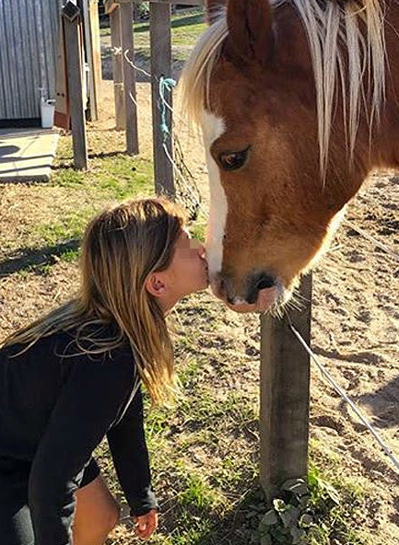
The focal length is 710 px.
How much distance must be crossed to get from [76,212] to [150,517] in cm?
424

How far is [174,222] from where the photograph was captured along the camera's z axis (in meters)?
1.81

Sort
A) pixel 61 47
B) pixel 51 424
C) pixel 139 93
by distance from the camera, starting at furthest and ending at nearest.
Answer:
pixel 139 93
pixel 61 47
pixel 51 424

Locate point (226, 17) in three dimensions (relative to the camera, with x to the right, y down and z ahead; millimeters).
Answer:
(61, -581, 1608)

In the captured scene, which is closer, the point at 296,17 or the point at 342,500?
the point at 296,17

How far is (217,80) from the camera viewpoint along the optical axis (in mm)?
1721

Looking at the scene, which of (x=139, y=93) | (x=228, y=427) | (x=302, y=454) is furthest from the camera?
(x=139, y=93)

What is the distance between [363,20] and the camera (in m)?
1.63

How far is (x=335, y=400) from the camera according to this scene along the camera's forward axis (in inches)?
126

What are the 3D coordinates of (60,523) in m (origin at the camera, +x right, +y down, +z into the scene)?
(-0.32, 0.57, 1.61)

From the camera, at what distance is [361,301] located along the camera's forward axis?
419 cm

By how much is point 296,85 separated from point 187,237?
473 millimetres

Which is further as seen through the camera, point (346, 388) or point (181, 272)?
point (346, 388)

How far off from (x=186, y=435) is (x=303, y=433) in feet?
2.14

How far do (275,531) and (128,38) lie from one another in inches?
270

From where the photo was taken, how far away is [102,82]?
1677 centimetres

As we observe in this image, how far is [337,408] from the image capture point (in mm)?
3136

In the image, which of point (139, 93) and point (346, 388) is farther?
point (139, 93)

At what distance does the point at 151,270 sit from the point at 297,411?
0.92 metres

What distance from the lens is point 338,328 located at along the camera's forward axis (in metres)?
3.87

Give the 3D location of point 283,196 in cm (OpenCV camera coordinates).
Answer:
(21, -19, 177)

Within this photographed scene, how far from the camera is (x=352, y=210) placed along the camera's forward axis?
5.87 meters

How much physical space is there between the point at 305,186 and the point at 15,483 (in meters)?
1.03
